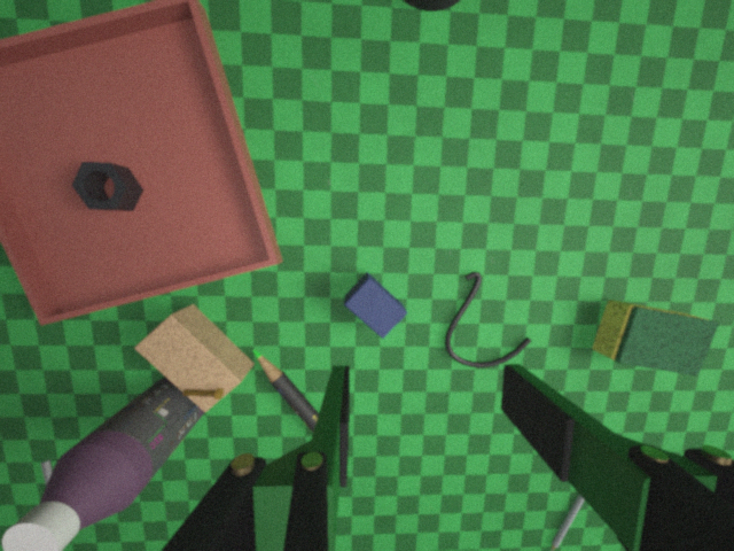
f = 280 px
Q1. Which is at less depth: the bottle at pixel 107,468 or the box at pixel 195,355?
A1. the bottle

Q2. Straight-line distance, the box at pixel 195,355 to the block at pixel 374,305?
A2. about 0.166 m

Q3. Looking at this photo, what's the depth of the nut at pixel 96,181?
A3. about 0.249 m

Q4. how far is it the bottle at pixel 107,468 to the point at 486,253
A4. about 0.350 m

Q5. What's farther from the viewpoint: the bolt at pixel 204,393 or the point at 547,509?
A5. the point at 547,509

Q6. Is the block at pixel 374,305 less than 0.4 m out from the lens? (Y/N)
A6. Y

